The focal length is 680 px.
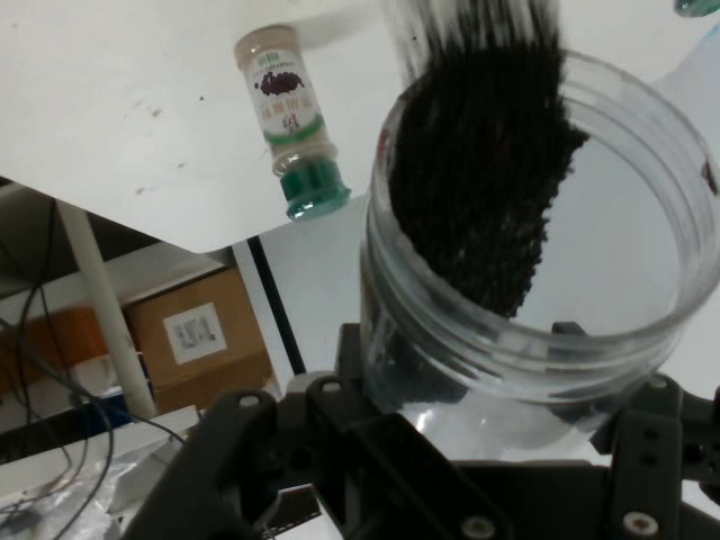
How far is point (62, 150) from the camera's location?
1.412ft

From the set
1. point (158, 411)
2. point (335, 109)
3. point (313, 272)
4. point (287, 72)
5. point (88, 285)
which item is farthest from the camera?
point (158, 411)

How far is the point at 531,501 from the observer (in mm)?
108

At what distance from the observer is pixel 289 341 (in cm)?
99.7

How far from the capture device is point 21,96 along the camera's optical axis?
0.355 m

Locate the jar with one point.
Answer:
[540, 259]

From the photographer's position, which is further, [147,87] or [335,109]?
[335,109]

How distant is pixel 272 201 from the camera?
70.9cm

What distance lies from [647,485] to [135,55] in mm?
332

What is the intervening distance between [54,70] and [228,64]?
0.097 m

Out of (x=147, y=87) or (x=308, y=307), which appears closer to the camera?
(x=147, y=87)

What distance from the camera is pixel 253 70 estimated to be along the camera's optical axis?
376 millimetres

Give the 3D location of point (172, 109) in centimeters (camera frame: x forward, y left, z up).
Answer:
(43.0, 11.8, 10.1)

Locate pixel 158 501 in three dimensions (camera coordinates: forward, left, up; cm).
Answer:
(10.6, 3.1, -3.6)

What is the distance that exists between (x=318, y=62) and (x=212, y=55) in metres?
0.079

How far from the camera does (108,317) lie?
117.0 cm

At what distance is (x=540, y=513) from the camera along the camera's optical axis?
0.105m

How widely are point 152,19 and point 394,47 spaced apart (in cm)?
17.8
